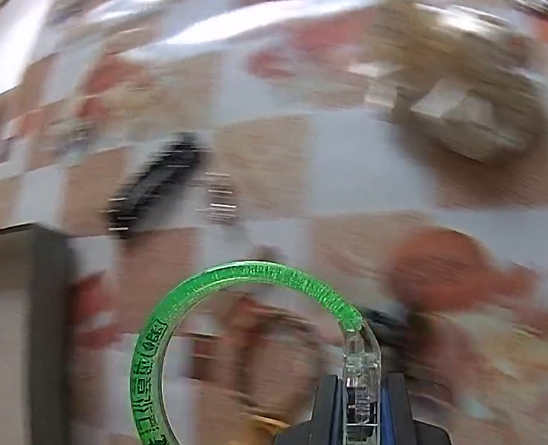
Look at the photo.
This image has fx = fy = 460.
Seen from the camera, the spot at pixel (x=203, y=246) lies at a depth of 26.3 centimeters.
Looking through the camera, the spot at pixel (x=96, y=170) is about 32.0 centimeters away.
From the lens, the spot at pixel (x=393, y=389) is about 10.6 centimeters away.
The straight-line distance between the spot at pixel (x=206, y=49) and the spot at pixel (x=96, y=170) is 11.6 centimeters.
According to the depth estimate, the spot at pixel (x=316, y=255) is 23.4 centimeters from the camera.
